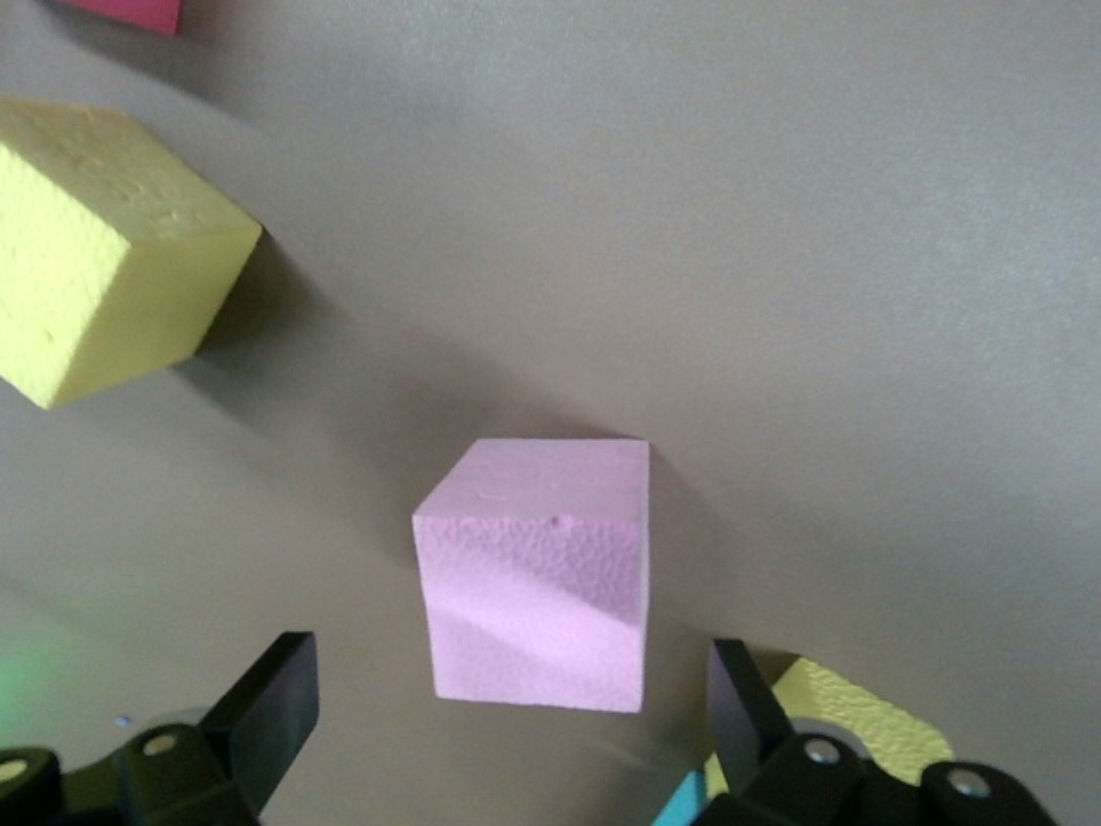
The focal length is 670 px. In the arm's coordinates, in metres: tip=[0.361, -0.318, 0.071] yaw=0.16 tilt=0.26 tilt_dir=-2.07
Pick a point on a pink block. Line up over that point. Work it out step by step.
Pink block: pixel (537, 572)
Where the gripper would land: (527, 633)
Error right in the image ≈ 0.003 m
Error up in the image ≈ 0.019 m
Image right, in the arm's axes = (cos(yaw), sin(yaw)) = (cos(0.16), sin(0.16)) = (0.987, 0.159)
Image up, in the arm's axes = (-sin(yaw), cos(yaw)) = (-0.159, 0.987)
Move = error right · image right + error up · image up = 0.003 · (0.987, 0.159) + 0.019 · (-0.159, 0.987) = (0.000, 0.019) m
Goal = tip + move = (0.361, -0.318) + (0.000, 0.019) = (0.361, -0.299) m
Length of the move = √(0.000² + 0.019²) = 0.019 m
Lined up to begin with (within 0.02 m)? 0.019 < 0.02, so yes
